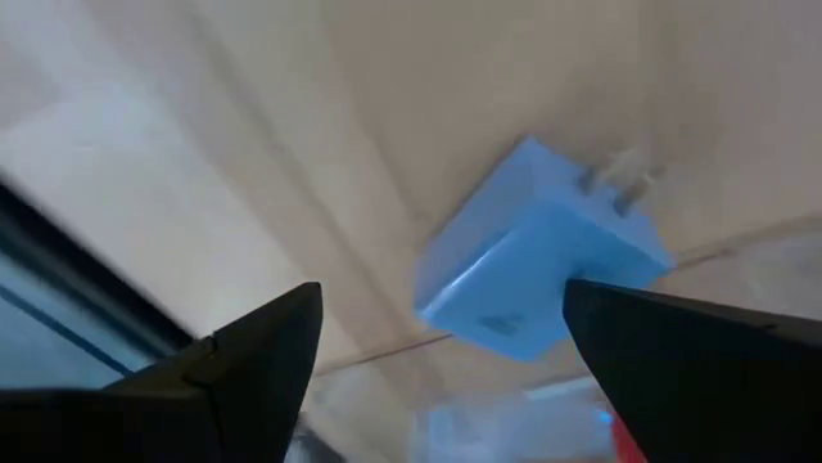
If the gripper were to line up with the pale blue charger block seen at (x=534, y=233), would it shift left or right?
Right.
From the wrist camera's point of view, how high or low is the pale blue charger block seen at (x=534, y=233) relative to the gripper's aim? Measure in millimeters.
19 millimetres up.
